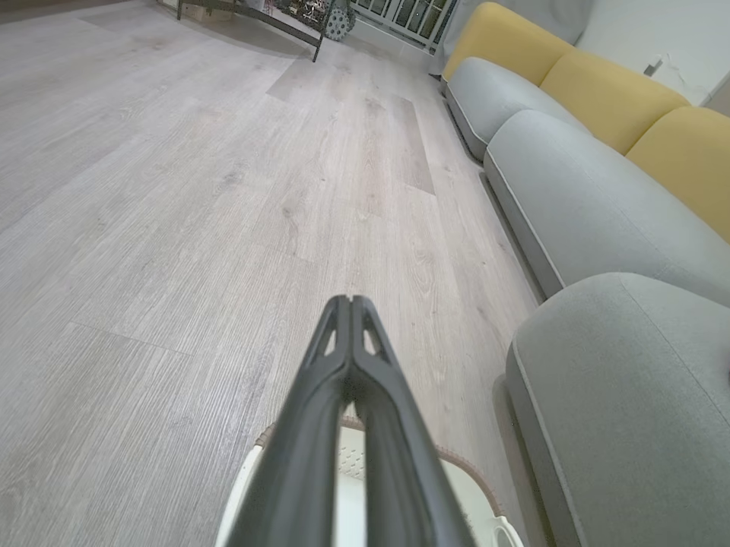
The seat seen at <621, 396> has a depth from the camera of 498 millimetres.
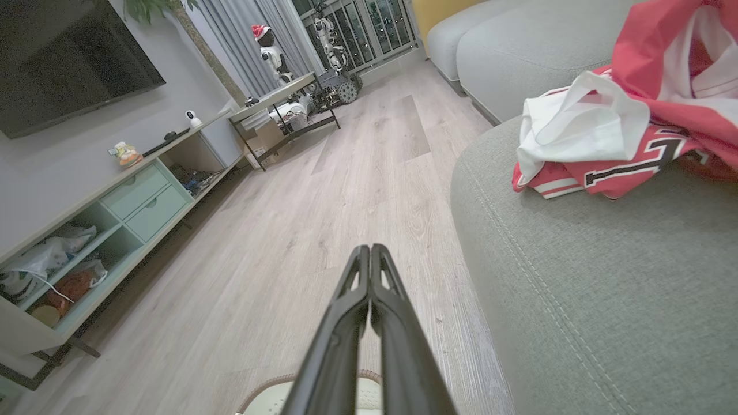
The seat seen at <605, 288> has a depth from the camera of 220 millimetres.
